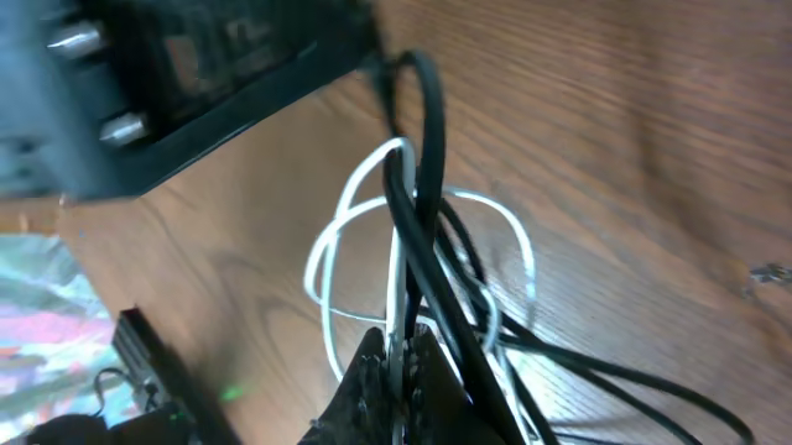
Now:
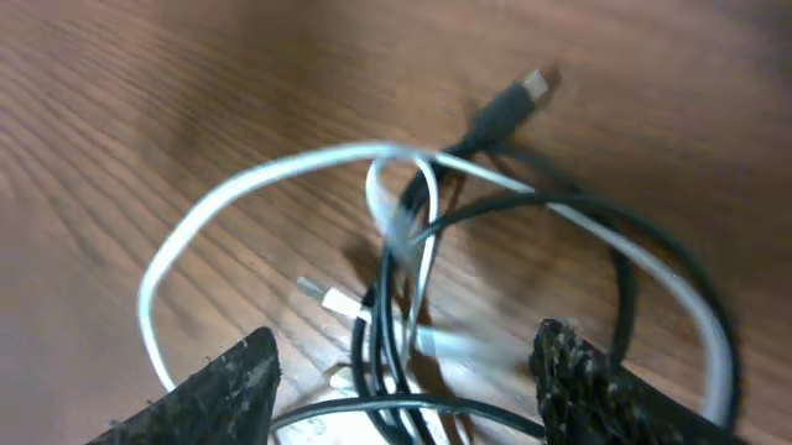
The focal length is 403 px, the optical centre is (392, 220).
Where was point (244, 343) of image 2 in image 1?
on the gripper
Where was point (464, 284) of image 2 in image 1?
[606, 101]
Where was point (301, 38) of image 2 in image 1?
out of view
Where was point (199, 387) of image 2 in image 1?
on the gripper
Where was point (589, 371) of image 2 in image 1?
on the gripper
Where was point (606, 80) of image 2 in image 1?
out of view
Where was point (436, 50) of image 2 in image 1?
out of view
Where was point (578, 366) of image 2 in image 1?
on the gripper
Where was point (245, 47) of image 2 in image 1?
out of view
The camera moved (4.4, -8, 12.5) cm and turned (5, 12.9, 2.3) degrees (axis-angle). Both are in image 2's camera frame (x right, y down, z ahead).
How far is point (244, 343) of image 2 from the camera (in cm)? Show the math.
In image 1: it moves with the camera, so can't triangulate
Depth by eye ~ 8.3 cm
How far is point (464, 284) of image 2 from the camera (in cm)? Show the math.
In image 1: (606, 101)
Lens distortion: small
Without the rotation = (606, 101) rotated by (-5, -12.9, -2.3) degrees = (494, 141)
Disparity in y = 141 - 284 = -143 px
Pixels from centre = 141 - 220 = -79 px
Depth = (focal length * move down - pixels from centre * move ahead) / disparity = (403 * (-8) - (-79) * 12.5) / (-143) = (-3224 - (-987.5)) / (-143) = -2236.5 / (-143) = 15.6 cm
